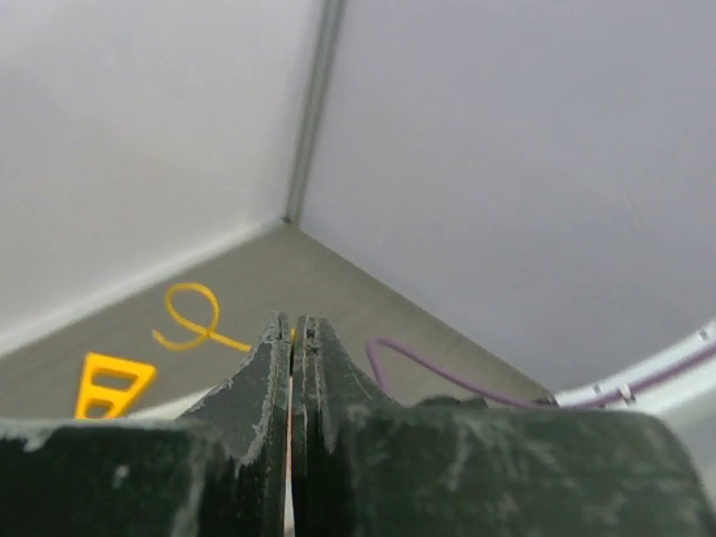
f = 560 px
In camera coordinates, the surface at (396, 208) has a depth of 105.8 cm.
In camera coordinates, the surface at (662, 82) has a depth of 75.0 cm.
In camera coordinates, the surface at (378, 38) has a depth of 95.4 cm.
